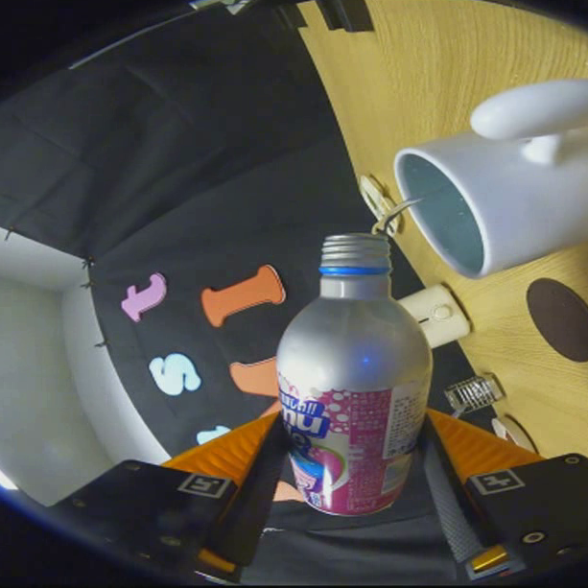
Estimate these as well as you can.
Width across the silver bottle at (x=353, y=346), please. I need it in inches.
2.1in
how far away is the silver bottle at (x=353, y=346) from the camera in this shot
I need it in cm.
9.9cm
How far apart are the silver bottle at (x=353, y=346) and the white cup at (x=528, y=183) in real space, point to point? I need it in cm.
8.5cm
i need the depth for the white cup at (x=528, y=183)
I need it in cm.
8.2cm
